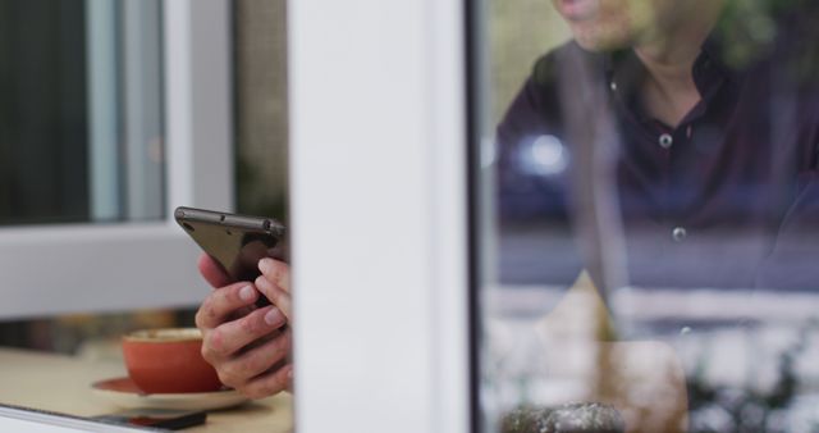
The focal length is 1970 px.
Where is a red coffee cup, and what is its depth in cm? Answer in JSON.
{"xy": [169, 361], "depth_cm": 174.7}
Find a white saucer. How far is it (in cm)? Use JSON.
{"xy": [163, 400], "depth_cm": 168.5}
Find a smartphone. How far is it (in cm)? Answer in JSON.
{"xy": [234, 238], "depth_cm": 167.2}
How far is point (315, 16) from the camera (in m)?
1.30
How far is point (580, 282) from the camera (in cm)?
124.7
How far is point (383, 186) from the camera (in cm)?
127.3
